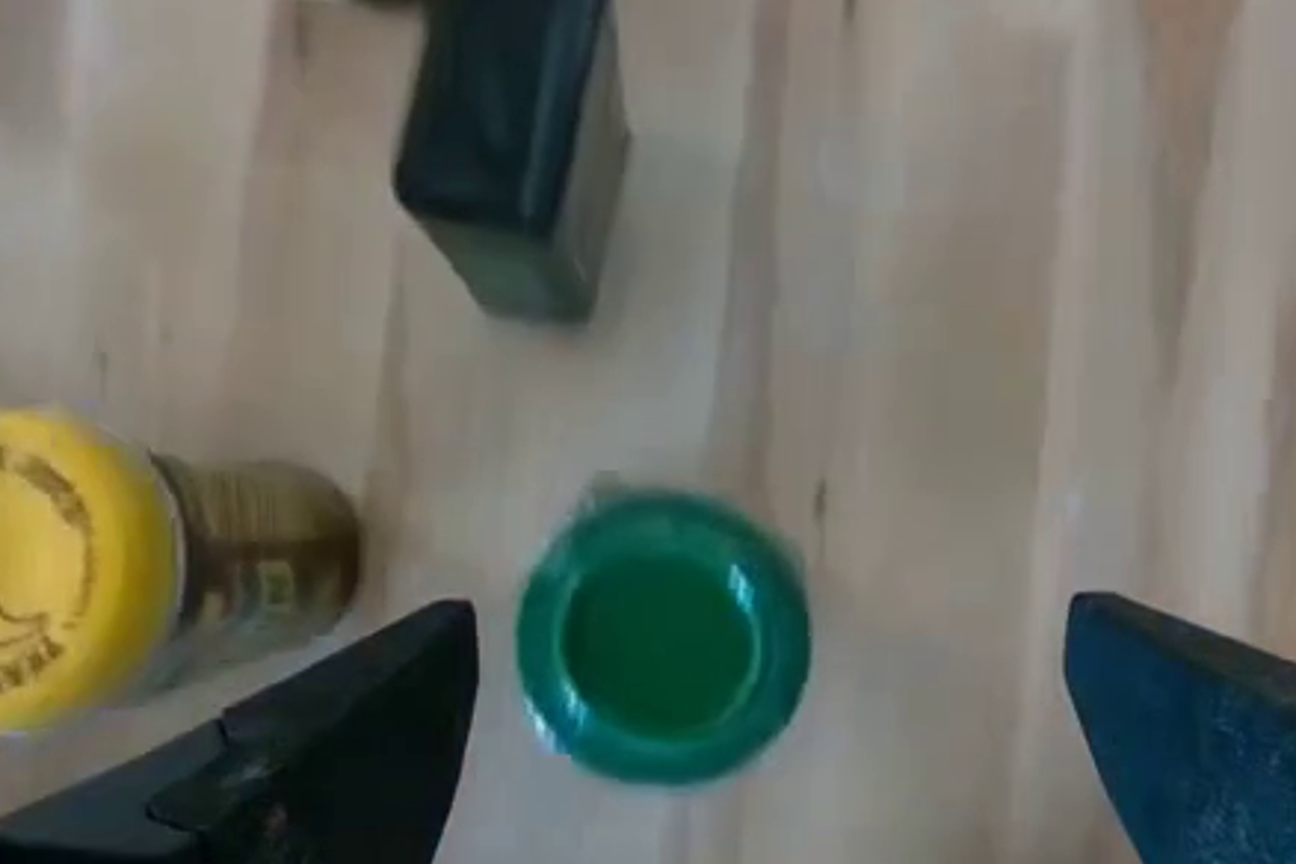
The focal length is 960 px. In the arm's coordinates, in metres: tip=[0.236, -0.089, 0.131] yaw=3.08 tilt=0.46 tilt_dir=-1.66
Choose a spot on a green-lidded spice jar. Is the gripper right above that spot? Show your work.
Green-lidded spice jar: pixel (661, 631)
Going straight down, the gripper lands at: (739, 623)
Error right in the image ≈ -0.011 m
Error up in the image ≈ -0.001 m
Image right, in the arm's axes = (cos(yaw), sin(yaw)) = (cos(3.08), sin(3.08)) = (-0.998, 0.062)
Image up, in the arm's axes = (-sin(yaw), cos(yaw)) = (-0.062, -0.998)
Move = error right * image right + error up * image up = -0.011 * (-0.998, 0.062) + (-0.001) * (-0.062, -0.998) = (0.011, 0.000) m
New position = tip + move = (0.236, -0.089) + (0.011, 0.000) = (0.247, -0.089) m
Distance to move = sqrt(0.011^2 + 0.000^2) = 0.011 m
Lined up (within 0.02 m)? 0.011 < 0.02, so yes
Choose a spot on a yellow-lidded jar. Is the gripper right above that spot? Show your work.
Yellow-lidded jar: pixel (63, 566)
Going straight down, the gripper lands at: (739, 623)
Error right in the image ≈ -0.100 m
Error up in the image ≈ 0.008 m
Image right, in the arm's axes = (cos(yaw), sin(yaw)) = (cos(3.08), sin(3.08)) = (-0.998, 0.062)
Image up, in the arm's axes = (-sin(yaw), cos(yaw)) = (-0.062, -0.998)
Move = error right * image right + error up * image up = -0.100 * (-0.998, 0.062) + 0.008 * (-0.062, -0.998) = (0.099, -0.014) m
New position = tip + move = (0.236, -0.089) + (0.099, -0.014) = (0.335, -0.103) m
Distance to move = sqrt(0.099^2 + (-0.014)^2) = 0.100 m
Lined up (within 0.02 m)? 0.100 >= 0.02, so no
